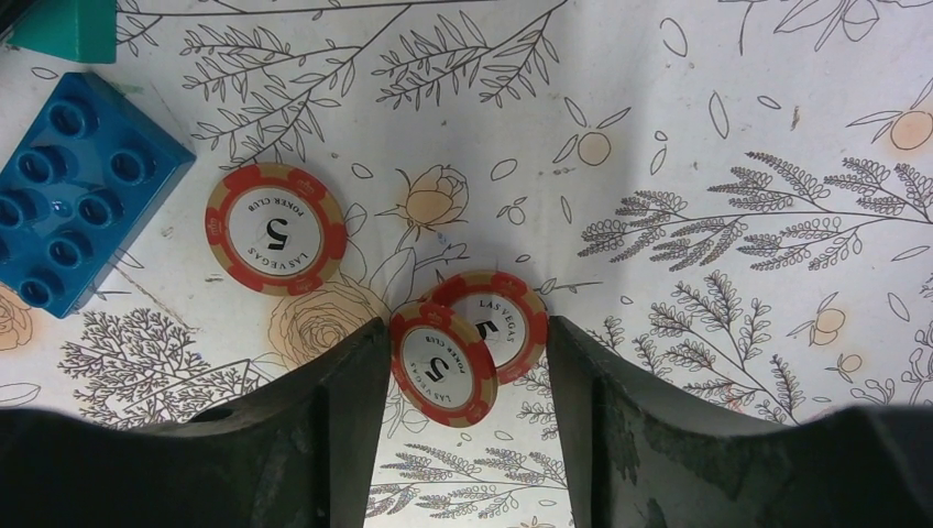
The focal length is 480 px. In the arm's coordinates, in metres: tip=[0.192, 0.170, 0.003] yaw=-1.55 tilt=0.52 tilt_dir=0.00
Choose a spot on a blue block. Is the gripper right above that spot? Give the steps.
Blue block: at (95, 167)
Spot straight below the gripper: (468, 327)
Error right in the image ≈ -0.095 m
Error up in the image ≈ 0.053 m
Image right, in the arm's axes = (cos(yaw), sin(yaw)) = (cos(-1.55), sin(-1.55)) = (0.021, -1.000)
Image up, in the arm's axes = (-sin(yaw), cos(yaw)) = (1.000, 0.021)
Move = error right × image right + error up × image up = -0.095 × (0.021, -1.000) + 0.053 × (1.000, 0.021) = (0.051, 0.096) m
Target = tip + move = (0.192, 0.170) + (0.051, 0.096) = (0.243, 0.266) m
Length of the move = √(0.051² + 0.096²) = 0.109 m
Lined up (within 0.02 m)? 0.109 ≥ 0.02, so no
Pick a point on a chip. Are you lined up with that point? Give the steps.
Chip: at (273, 219)
Spot straight below the gripper: (468, 327)
Error right in the image ≈ -0.055 m
Error up in the image ≈ 0.036 m
Image right, in the arm's axes = (cos(yaw), sin(yaw)) = (cos(-1.55), sin(-1.55)) = (0.021, -1.000)
Image up, in the arm's axes = (-sin(yaw), cos(yaw)) = (1.000, 0.021)
Move = error right × image right + error up × image up = -0.055 × (0.021, -1.000) + 0.036 × (1.000, 0.021) = (0.035, 0.056) m
Target = tip + move = (0.192, 0.170) + (0.035, 0.056) = (0.227, 0.226) m
Length of the move = √(0.035² + 0.056²) = 0.066 m
Lined up (within 0.02 m)? 0.066 ≥ 0.02, so no
